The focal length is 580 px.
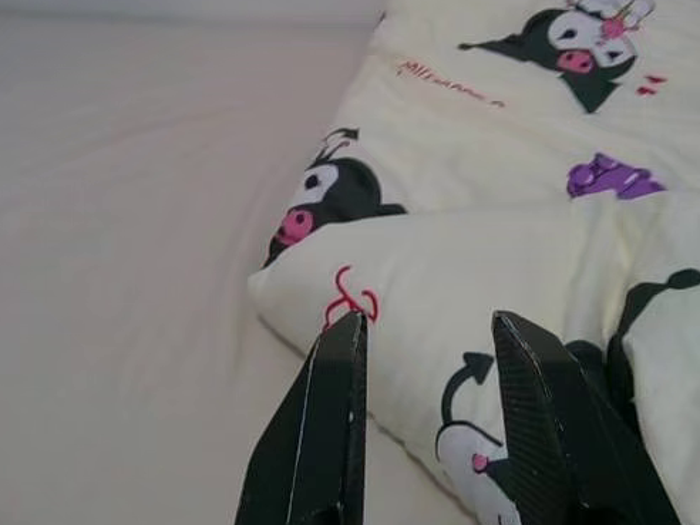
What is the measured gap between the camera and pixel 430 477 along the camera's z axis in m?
0.401

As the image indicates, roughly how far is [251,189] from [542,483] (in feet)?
1.964

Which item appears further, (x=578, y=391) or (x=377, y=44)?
(x=377, y=44)

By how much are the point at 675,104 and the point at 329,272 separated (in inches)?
18.15

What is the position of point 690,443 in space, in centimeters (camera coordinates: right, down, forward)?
(15.8, 8.4, 25.9)

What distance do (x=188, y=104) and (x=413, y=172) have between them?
399 millimetres

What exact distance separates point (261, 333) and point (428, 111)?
12.50 inches

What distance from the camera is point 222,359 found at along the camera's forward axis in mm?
493

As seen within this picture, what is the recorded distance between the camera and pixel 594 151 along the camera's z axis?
57.7 centimetres

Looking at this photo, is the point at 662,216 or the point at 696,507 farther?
the point at 662,216

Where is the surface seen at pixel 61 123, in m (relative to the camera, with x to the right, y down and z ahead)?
(-0.395, -0.192, 0.819)

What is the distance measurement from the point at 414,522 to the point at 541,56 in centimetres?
58.4

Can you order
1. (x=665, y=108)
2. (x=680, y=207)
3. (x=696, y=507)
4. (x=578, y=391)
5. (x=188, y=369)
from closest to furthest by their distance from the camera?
(x=578, y=391), (x=696, y=507), (x=680, y=207), (x=188, y=369), (x=665, y=108)

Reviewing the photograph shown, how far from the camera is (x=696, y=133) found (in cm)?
58.0

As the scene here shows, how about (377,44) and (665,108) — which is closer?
(665,108)

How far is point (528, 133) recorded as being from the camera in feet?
2.008

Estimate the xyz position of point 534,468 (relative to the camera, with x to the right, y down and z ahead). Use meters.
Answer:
(0.027, 0.030, 0.084)

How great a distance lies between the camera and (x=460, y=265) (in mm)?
397

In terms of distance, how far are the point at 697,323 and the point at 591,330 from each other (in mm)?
63

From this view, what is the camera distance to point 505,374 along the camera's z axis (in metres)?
0.105

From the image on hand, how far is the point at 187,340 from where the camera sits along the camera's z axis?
51.1 centimetres

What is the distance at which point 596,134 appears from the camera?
599mm

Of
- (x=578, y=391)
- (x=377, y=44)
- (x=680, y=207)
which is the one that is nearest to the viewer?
(x=578, y=391)
